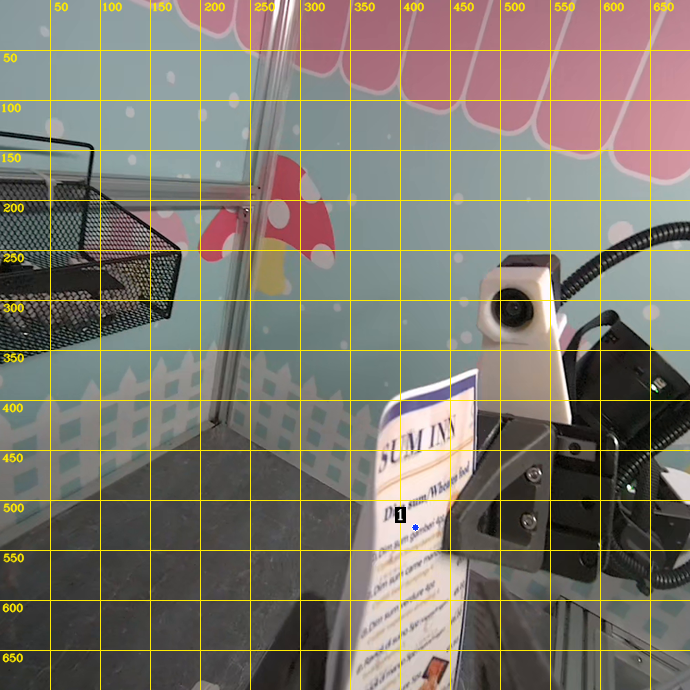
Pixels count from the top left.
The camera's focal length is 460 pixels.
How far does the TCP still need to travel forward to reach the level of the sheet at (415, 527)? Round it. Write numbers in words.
Two inches.

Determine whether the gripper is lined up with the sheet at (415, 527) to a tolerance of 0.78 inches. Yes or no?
No.

